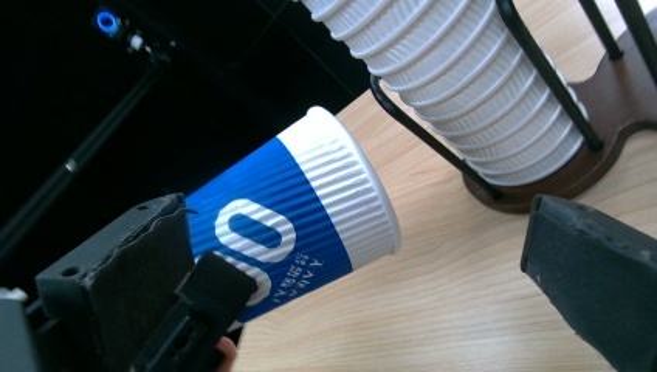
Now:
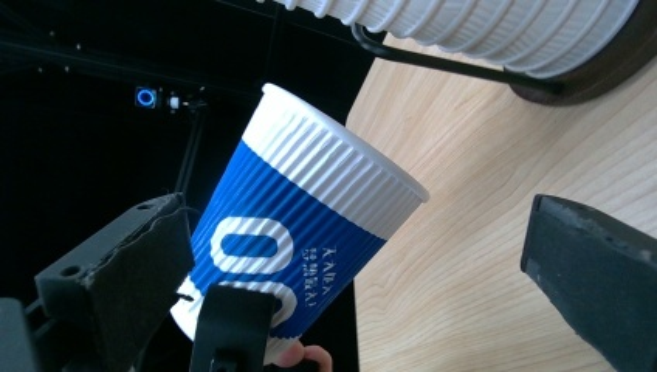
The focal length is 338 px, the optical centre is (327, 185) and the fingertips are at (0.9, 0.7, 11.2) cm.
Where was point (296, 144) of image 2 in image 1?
[329, 162]
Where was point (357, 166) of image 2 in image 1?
[367, 199]
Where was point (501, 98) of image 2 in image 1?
[452, 182]
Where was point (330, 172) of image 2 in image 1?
[345, 195]
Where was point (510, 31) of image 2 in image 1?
[486, 140]
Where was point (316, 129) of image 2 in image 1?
[350, 158]
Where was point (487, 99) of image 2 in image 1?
[440, 179]
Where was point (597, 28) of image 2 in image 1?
[538, 165]
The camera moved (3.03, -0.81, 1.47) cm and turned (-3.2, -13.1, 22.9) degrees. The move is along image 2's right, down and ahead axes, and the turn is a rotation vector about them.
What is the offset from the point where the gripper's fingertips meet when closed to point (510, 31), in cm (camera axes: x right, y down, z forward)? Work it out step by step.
Match in image 1: (486, 140)
Lens distortion: small
Corrected for the turn = (486, 140) rotated by (3.2, 13.1, -22.9) degrees = (554, 28)
Shift in x = 554 - 510 = 44 px
Pixels from centre = 554 - 327 = 227 px
Depth = (focal length * move right - pixels from centre * move ahead) / shift = (338 * 3.03 - 227 * 1.47) / 44 = (1024.14 - 333.69) / 44 = 690.45 / 44 = 15.7 cm
Right of the camera = (x - centre x) * depth / focal length = (510 - 327) * 15.7 / 338 = 8.5 cm
Down from the camera = (y - centre y) * depth / focal length = (31 - 185) * 15.7 / 338 = -7.2 cm
From the fingertips = (right, down, depth) - fingertips = (8.5, -7.2, 15.7) - (0.9, 0.7, 11.2) = (7.6, -7.9, 4.5) cm
If I closed now, would that point be between the fingertips? no
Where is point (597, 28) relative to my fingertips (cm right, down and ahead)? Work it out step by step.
Match in image 1: (538, 165)
Lens distortion: small
Corrected for the turn = (538, 165) rotated by (3.2, 13.1, -22.9) degrees = (631, 26)
Shift in x = 631 - 597 = 34 px
Pixels from centre = 631 - 327 = 304 px
Depth = (focal length * move right - pixels from centre * move ahead) / shift = (338 * 3.03 - 304 * 1.47) / 34 = (1024.14 - 446.88) / 34 = 577.26 / 34 = 17.0 cm
Right of the camera = (x - centre x) * depth / focal length = (597 - 327) * 17.0 / 338 = 13.6 cm
Down from the camera = (y - centre y) * depth / focal length = (28 - 185) * 17.0 / 338 = -7.9 cm
From the fingertips = (right, down, depth) - fingertips = (13.6, -7.9, 17.0) - (0.9, 0.7, 11.2) = (12.7, -8.6, 5.8) cm
If I closed now, would that point be between the fingertips? no
